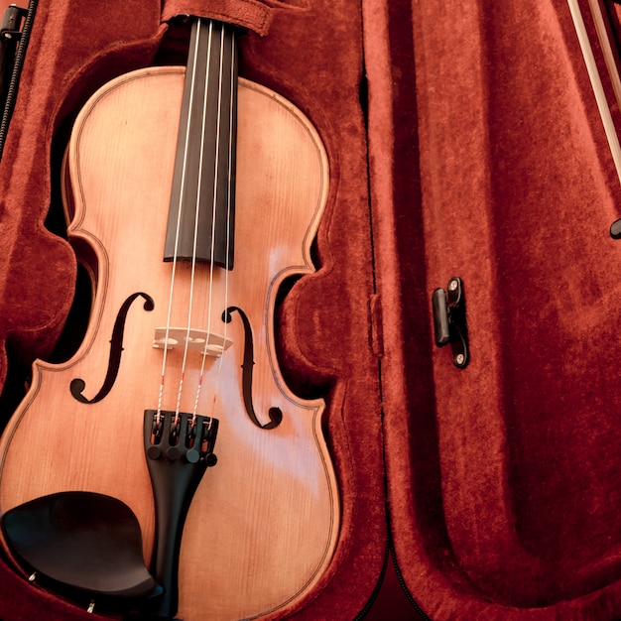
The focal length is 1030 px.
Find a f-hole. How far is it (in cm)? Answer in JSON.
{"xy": [248, 373], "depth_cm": 60.7}
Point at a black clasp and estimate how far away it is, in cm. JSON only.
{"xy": [451, 320], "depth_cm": 65.8}
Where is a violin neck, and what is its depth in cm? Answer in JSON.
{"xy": [205, 151], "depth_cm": 65.4}
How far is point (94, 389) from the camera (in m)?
0.568
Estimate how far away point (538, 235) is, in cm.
66.7
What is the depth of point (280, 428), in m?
0.597
